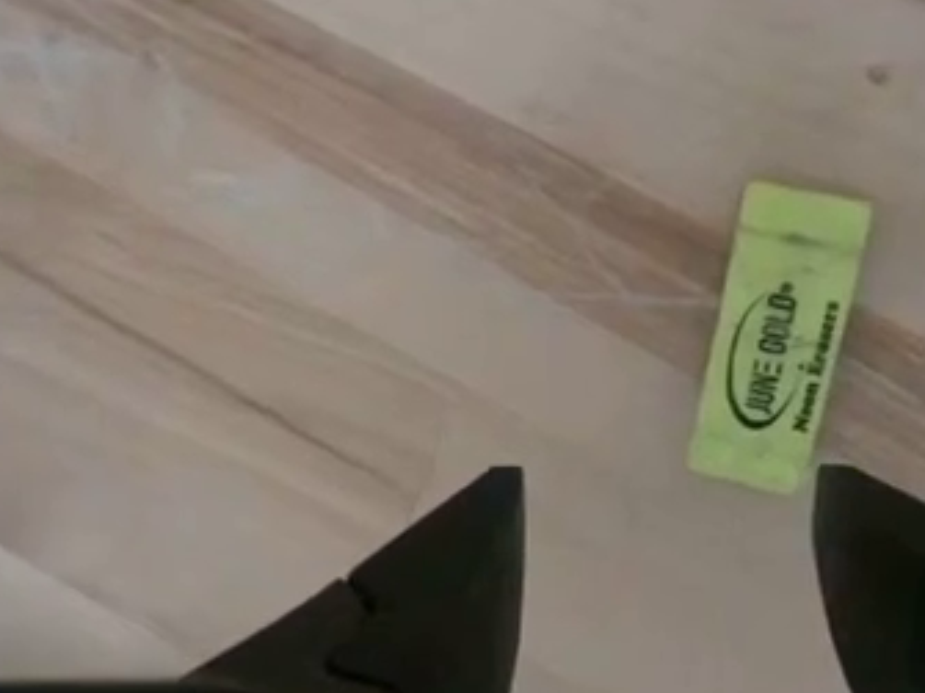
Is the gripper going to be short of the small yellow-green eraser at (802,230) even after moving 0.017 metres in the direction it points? Yep.
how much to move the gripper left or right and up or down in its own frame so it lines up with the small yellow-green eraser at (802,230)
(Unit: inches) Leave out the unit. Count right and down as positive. +0.9, -1.0
